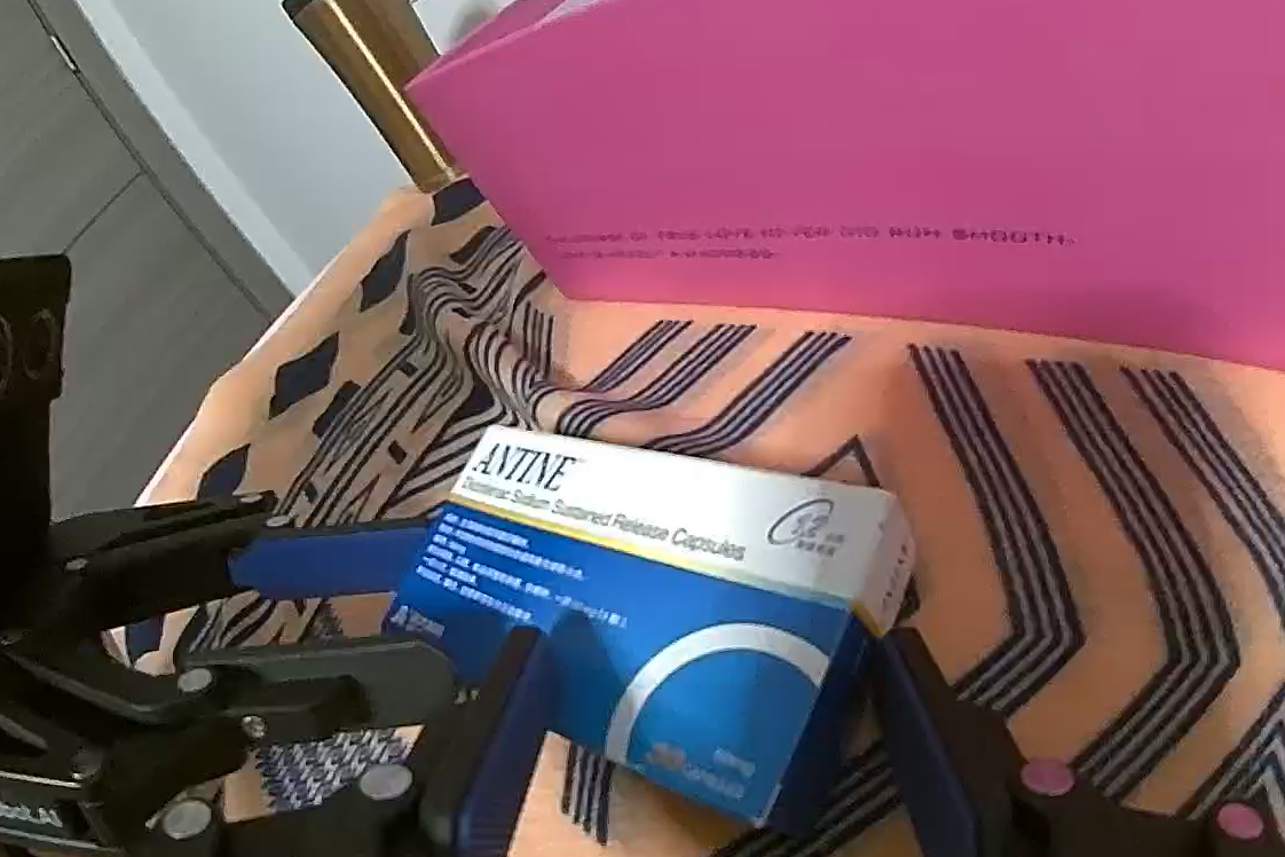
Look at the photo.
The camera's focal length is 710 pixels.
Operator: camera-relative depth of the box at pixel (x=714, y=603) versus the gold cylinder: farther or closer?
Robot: closer
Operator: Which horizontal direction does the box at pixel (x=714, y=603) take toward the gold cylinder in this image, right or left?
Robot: left
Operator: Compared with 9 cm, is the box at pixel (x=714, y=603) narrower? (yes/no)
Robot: yes
